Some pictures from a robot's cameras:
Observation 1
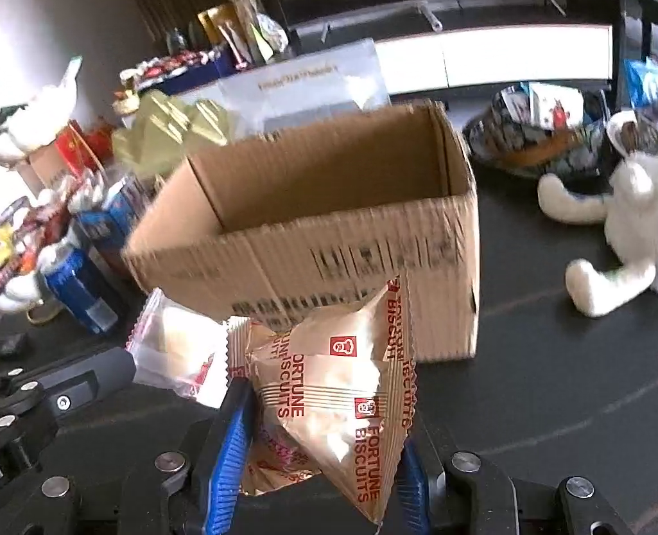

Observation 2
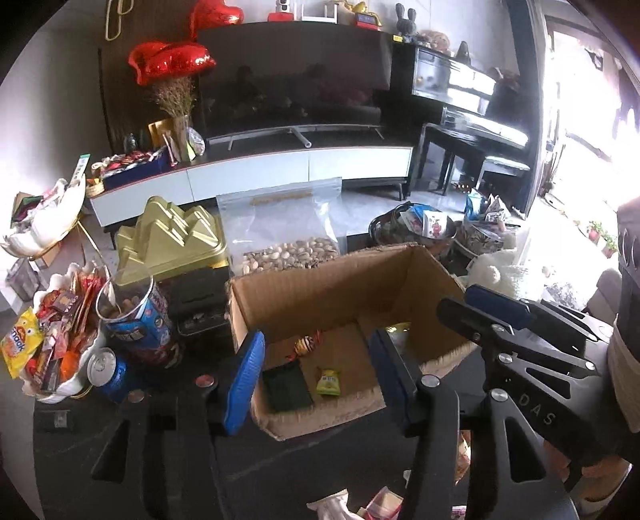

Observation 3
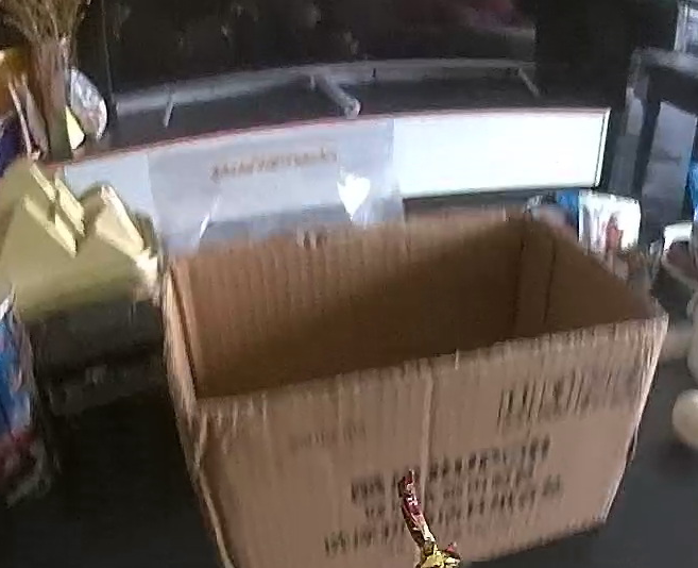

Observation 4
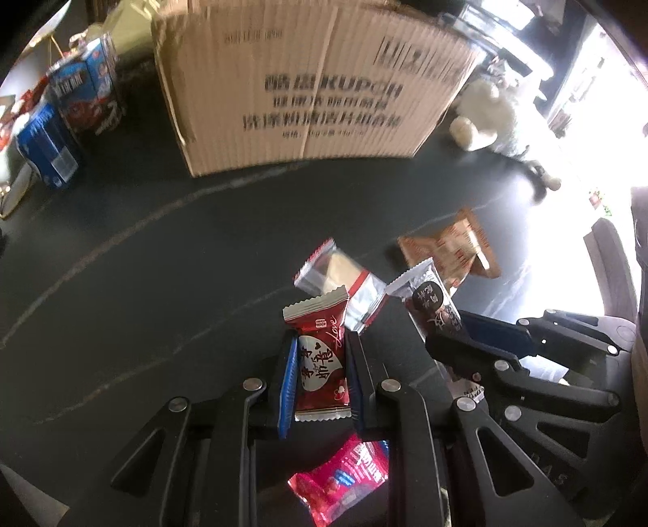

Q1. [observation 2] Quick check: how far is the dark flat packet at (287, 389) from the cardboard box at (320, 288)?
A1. 14.1 cm

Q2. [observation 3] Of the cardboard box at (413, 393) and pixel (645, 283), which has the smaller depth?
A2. the cardboard box at (413, 393)

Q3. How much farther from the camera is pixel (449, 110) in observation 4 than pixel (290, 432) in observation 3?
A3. 5.9 cm

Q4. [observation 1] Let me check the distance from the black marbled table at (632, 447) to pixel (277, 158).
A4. 37.5 cm

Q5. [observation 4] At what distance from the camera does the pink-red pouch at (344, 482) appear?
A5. 11.2 cm

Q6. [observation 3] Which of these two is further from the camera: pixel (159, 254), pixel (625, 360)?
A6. pixel (159, 254)

